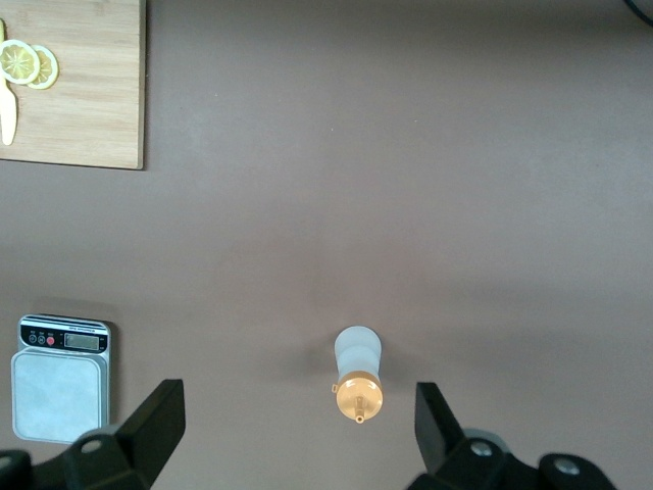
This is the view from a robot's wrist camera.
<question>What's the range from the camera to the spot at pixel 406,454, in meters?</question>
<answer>The depth is 0.624 m.</answer>
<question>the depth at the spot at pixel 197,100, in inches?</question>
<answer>Somewhere near 22.4 in.</answer>
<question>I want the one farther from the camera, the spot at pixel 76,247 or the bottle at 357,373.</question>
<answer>I think the spot at pixel 76,247.</answer>
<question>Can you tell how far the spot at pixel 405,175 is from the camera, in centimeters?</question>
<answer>Roughly 56.5 cm.</answer>
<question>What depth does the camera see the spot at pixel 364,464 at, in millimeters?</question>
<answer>631 mm from the camera.</answer>
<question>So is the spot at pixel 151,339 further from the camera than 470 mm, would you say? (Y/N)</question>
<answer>Y.</answer>
